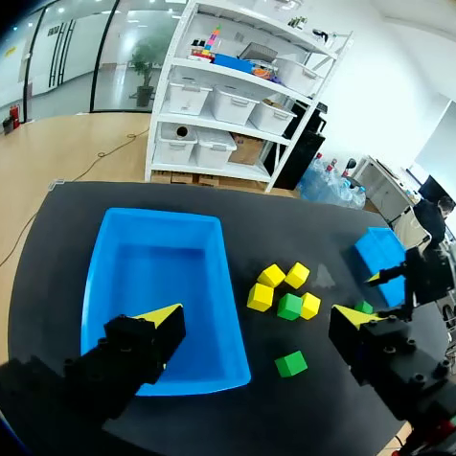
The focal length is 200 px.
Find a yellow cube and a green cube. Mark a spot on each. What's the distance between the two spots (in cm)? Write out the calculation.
Yellow cube: at (261, 294), depth ≈ 29.0 cm
Green cube: at (290, 364), depth ≈ 22.7 cm
Offset in the image plane ≈ 9.4 cm
Depth offset = 29.0 - 22.7 = 6.3 cm
Total distance = sqrt(offset in the image plane^2 + depth offset^2) = sqrt(9.4^2 + 6.3^2) = 11.3 cm
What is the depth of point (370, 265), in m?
0.49
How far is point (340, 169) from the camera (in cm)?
242.6
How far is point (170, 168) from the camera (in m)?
1.40
